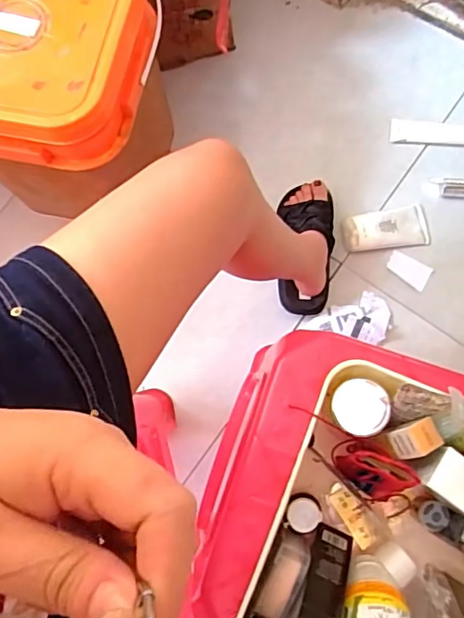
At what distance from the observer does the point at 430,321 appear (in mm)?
949

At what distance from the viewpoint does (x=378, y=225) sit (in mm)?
983

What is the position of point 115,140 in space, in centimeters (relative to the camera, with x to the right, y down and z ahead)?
(-16.3, -23.9, 76.5)

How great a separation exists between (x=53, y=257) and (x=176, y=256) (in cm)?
10.4

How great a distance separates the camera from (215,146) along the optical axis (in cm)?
51.7

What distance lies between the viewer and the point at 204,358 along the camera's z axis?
953 millimetres

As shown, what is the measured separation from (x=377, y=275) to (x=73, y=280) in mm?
673

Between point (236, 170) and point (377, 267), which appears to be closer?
point (236, 170)

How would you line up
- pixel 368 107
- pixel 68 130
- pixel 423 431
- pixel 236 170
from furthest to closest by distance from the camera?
1. pixel 368 107
2. pixel 68 130
3. pixel 236 170
4. pixel 423 431

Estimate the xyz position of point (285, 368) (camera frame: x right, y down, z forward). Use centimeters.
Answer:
(4.9, 5.4, 48.1)

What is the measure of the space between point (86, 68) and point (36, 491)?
2.193 feet

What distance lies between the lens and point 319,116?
1.084 meters

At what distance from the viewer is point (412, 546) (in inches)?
16.87

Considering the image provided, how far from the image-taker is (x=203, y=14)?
3.269 ft

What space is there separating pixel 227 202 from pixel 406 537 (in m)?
0.342

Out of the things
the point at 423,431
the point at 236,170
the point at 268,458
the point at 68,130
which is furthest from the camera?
the point at 68,130

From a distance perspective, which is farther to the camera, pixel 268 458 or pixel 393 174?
pixel 393 174

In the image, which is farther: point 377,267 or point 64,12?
point 377,267

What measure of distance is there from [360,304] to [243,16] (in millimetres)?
688

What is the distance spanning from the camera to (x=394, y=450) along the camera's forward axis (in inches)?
15.32

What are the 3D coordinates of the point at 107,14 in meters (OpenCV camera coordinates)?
(-0.168, -0.399, 0.735)

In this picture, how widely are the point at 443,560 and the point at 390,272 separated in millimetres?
630

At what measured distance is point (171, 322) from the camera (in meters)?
0.498
